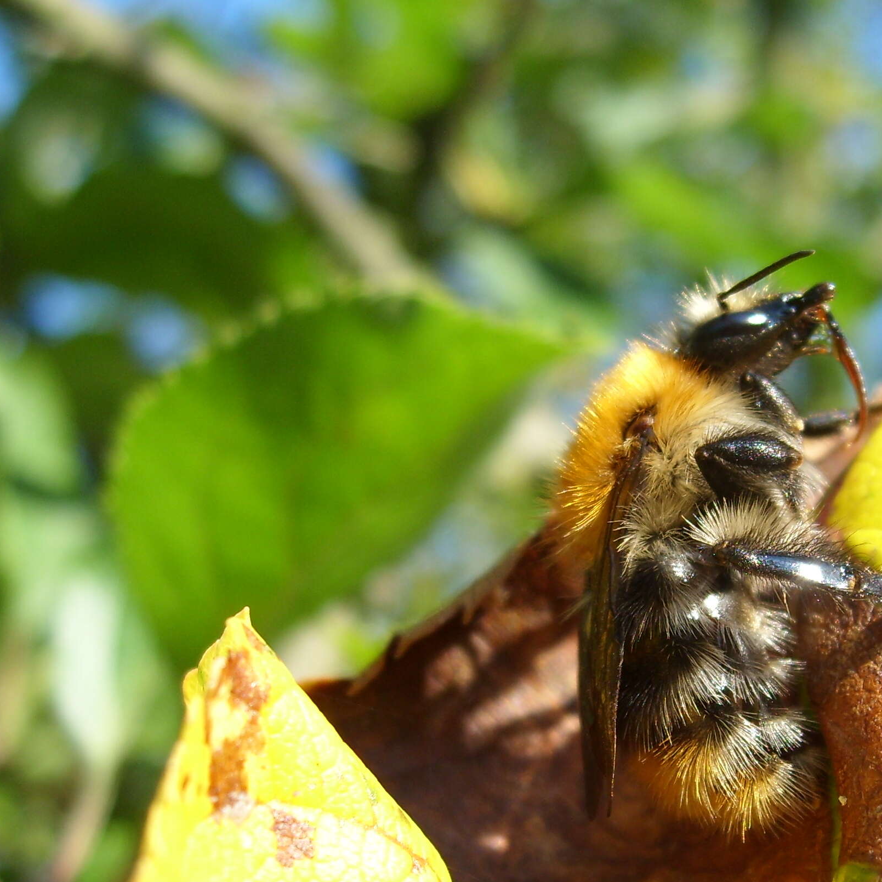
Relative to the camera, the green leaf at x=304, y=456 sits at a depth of 7.4 cm.
